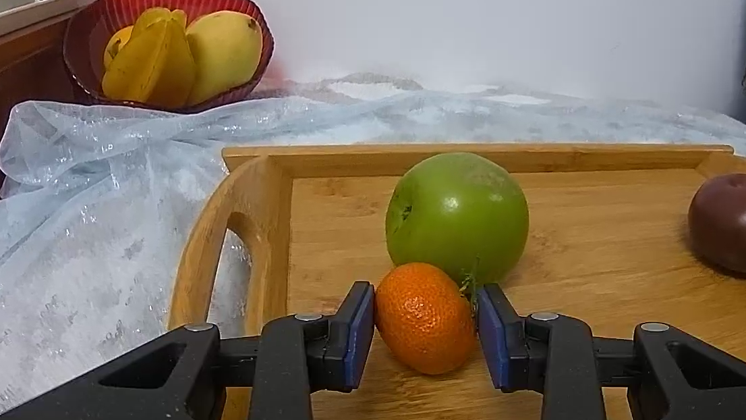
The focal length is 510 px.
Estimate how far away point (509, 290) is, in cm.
22.2
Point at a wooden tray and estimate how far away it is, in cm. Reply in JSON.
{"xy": [610, 260], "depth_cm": 24.8}
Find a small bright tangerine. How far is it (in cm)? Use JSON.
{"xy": [423, 315], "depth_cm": 14.9}
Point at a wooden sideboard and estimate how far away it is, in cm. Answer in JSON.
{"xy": [11, 74], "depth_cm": 31.7}
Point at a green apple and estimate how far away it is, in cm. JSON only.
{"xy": [456, 211], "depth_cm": 18.7}
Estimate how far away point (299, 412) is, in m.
0.07
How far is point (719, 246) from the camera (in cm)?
23.1
